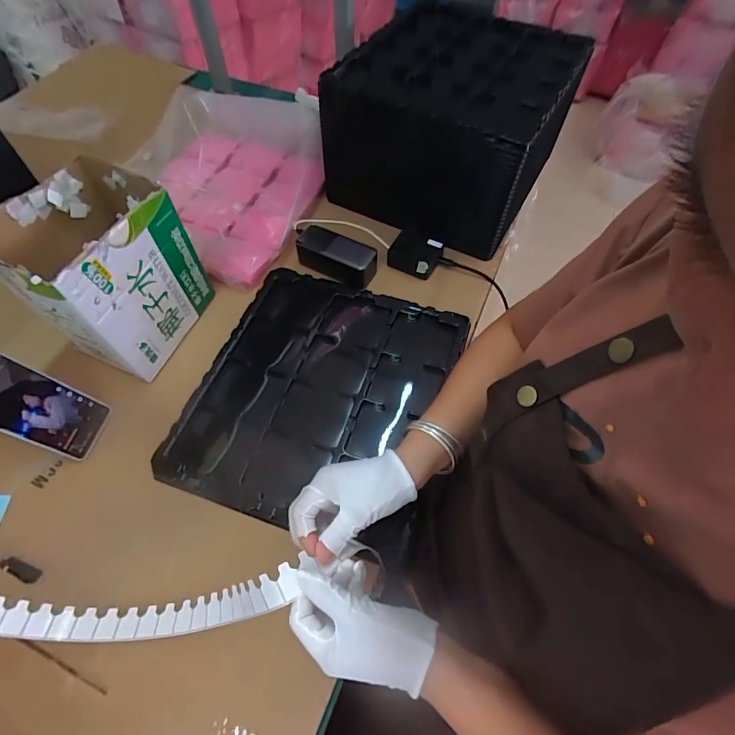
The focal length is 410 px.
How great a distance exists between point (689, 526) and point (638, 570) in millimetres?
39

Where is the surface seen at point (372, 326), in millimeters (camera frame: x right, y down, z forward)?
(8, -65, 645)

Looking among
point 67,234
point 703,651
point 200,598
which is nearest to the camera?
point 703,651

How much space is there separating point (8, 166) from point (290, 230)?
1.747 ft

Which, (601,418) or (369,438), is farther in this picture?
(369,438)

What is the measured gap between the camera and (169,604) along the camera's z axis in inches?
17.01

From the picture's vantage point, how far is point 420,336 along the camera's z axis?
2.055 ft

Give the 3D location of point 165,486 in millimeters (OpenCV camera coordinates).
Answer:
(-250, 148, 510)

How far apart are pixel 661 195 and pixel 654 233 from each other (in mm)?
28

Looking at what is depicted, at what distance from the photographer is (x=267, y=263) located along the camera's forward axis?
68.6 centimetres

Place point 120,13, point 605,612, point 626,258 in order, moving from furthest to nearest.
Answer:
point 120,13 > point 626,258 > point 605,612

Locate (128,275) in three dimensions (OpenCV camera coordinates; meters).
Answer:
(-0.290, -0.112, 0.498)

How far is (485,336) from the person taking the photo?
473mm

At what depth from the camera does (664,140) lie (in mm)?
1929

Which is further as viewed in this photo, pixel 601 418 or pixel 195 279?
pixel 195 279

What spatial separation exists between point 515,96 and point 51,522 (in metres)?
0.864

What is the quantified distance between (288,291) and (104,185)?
283mm

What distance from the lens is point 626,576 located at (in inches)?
9.55

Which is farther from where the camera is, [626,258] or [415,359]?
[415,359]

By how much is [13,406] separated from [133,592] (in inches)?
10.08

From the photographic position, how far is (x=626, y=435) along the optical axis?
0.851ft

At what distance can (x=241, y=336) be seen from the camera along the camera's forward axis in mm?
629

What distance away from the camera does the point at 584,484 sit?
278 millimetres
